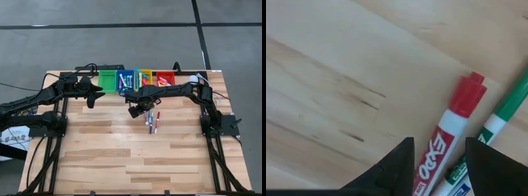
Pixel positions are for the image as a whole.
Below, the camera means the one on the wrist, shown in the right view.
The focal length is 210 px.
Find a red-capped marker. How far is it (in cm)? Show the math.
Location: (448, 139)
Endpoints: (429, 140), (451, 152)
Apparent span = √((451 - 429)² + (152 - 140)²) = 25 px
Actual span ≈ 1.7 cm
Depth = focal length × actual span / apparent span = 210 × 1.7 / 25 = 14.3 cm
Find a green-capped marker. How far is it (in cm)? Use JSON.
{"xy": [510, 102], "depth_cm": 14.2}
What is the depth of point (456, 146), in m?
0.156
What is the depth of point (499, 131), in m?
0.147
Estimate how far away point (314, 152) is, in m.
0.153
